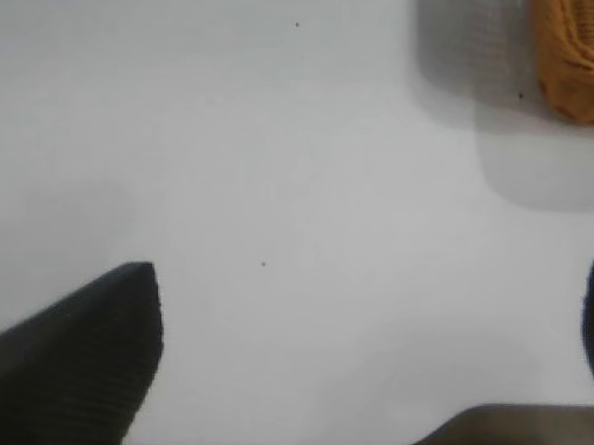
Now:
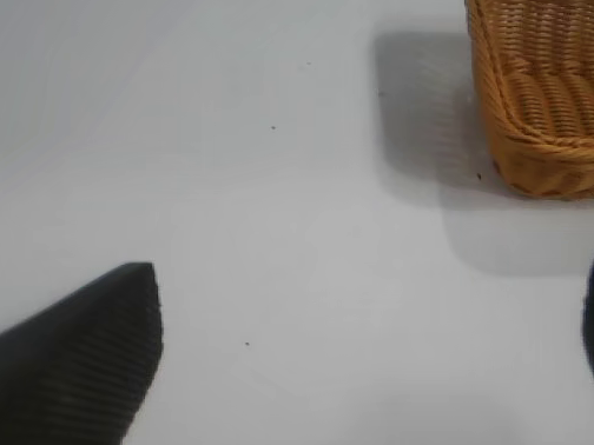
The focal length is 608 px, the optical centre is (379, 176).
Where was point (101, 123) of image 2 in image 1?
[109, 5]
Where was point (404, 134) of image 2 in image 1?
[442, 40]
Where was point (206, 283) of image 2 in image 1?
[220, 194]
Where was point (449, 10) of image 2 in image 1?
out of view
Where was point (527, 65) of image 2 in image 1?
out of view
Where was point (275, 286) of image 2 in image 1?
[292, 203]
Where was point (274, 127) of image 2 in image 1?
[298, 23]
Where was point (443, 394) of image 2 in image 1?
[461, 330]
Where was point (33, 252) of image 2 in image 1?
[38, 148]
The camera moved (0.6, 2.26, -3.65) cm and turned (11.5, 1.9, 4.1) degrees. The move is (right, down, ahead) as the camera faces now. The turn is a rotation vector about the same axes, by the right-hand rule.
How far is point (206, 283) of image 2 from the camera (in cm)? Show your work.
In image 1: (220, 194)
Lens distortion: small
Without the rotation = (220, 194) rotated by (-11.5, -1.9, -4.1) degrees = (200, 332)
Shift in y = 332 − 283 = 49 px
Pixels from centre = 332 − 176 = 156 px
Depth = (focal length × move down − pixels from centre × move ahead) ÷ shift = (608 × 2.26 − 156 × (-3.65)) ÷ 49 = (1374.08 − (-569.4)) ÷ 49 = 1943.48 ÷ 49 = 39.7 cm
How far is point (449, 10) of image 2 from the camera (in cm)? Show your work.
In image 1: out of view, so can't triangulate
Depth ≈ 59.0 cm
